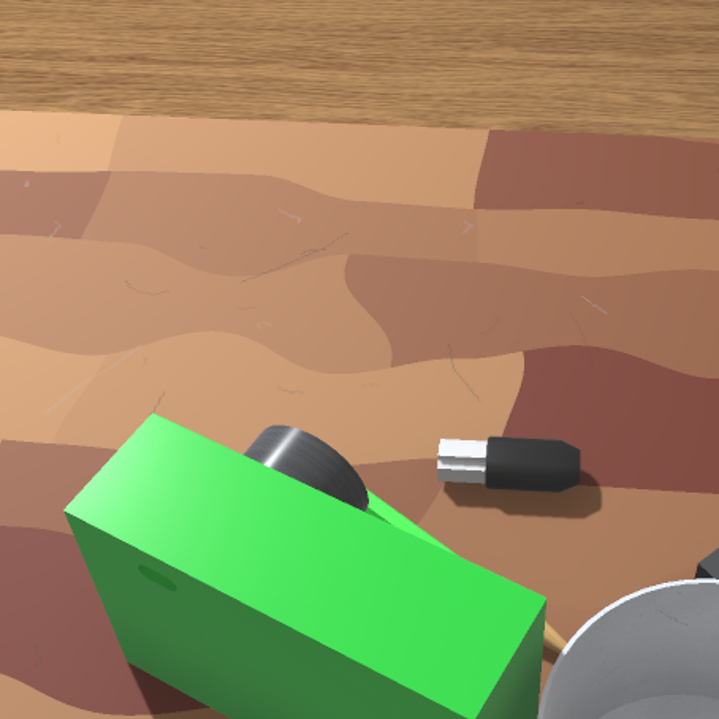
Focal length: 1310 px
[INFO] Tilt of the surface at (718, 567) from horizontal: 1°
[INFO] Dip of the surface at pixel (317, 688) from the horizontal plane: 90°
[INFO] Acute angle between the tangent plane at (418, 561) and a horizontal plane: 0°
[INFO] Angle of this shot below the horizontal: 48°
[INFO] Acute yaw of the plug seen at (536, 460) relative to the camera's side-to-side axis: 7°
